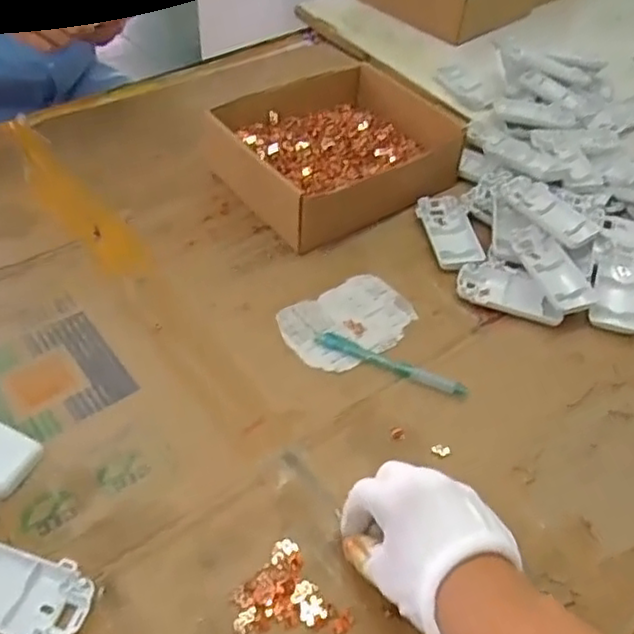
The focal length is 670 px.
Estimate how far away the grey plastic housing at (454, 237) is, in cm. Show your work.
Edge pixels: (426, 196), (457, 270)
True size across the line of sight ≈ 7.9 cm
Apparent size = √((457 − 426)² + (270 − 196)²) = 80 px
Depth = focal length × true size / apparent size = 670 × 7.9 / 80 = 66.2 cm
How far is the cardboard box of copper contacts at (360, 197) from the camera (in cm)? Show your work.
Edge pixels: (233, 193), (444, 108)
True size across the line of sight ≈ 24.2 cm
Apparent size = √((444 − 233)² + (193 − 108)²) = 227 px
Depth = focal length × true size / apparent size = 670 × 24.2 / 227 = 71.4 cm
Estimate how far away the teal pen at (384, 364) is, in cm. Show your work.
Edge pixels: (315, 334), (466, 393)
True size across the line of sight ≈ 13.4 cm
Apparent size = √((466 − 315)² + (393 − 334)²) = 162 px
Depth = focal length × true size / apparent size = 670 × 13.4 / 162 = 55.4 cm
